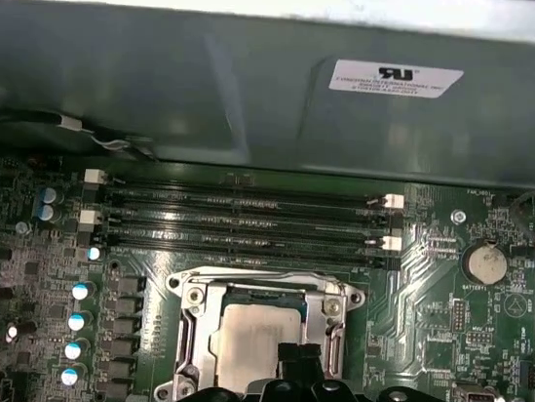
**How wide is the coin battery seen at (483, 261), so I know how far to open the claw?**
22 millimetres

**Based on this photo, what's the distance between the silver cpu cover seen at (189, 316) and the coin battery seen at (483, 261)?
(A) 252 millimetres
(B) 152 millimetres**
(B)

